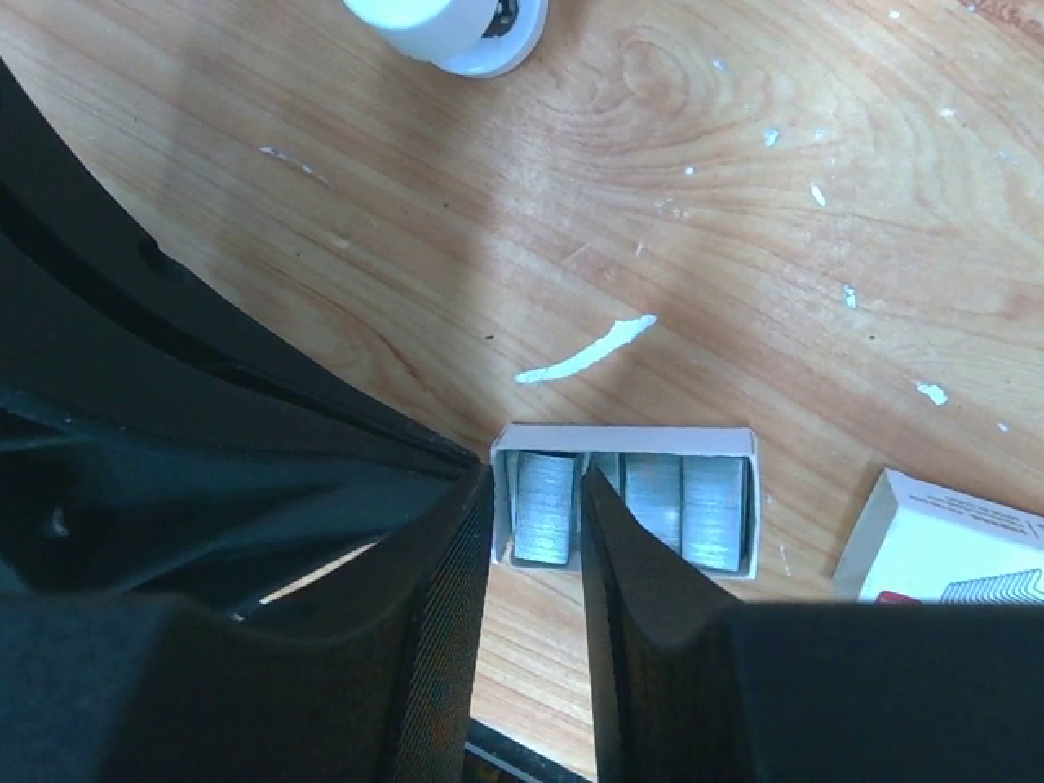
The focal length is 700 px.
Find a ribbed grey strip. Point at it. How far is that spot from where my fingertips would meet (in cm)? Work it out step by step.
Where the fingertips would meet: pixel (535, 480), depth ~ 14.9 cm
Ribbed grey strip: pixel (715, 473), depth ~ 14.4 cm
Forward = object depth - fingertip depth = 14.4 - 14.9 = -0.5 cm
Right of the fingertips ~ 3.7 cm
Down from the fingertips ~ -0.2 cm
Total distance = sqrt(forward**2 + right**2 + down**2) = sqrt((-0.5)**2 + 3.7**2 + (-0.2)**2) = 3.7 cm
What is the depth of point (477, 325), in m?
0.156
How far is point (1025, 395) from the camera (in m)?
0.138
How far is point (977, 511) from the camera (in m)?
0.139
